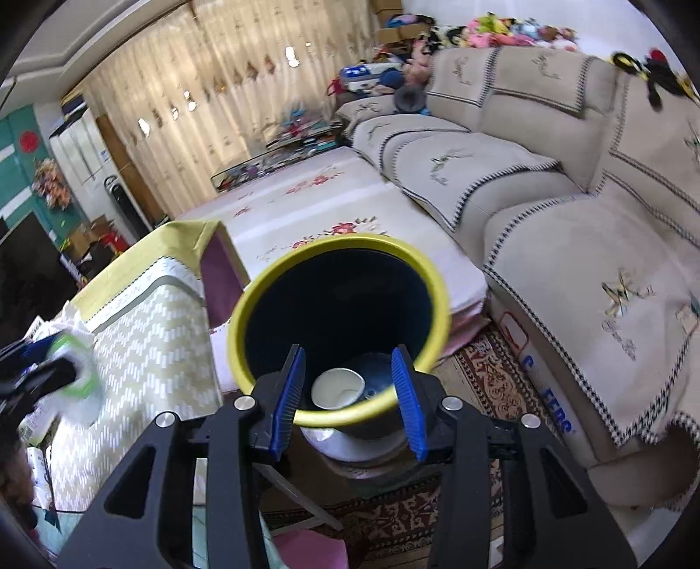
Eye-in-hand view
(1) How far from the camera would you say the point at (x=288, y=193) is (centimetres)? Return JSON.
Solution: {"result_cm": 176.2}
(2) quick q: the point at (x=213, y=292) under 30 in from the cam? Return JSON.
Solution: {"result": true}
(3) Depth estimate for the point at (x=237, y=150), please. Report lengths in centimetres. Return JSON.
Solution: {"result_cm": 243.6}
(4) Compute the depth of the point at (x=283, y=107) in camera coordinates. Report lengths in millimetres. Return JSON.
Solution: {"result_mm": 2260}
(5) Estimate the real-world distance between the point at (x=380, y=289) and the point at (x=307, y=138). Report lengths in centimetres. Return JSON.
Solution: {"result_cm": 238.7}
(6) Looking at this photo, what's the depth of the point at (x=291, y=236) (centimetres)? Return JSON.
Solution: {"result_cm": 134.9}
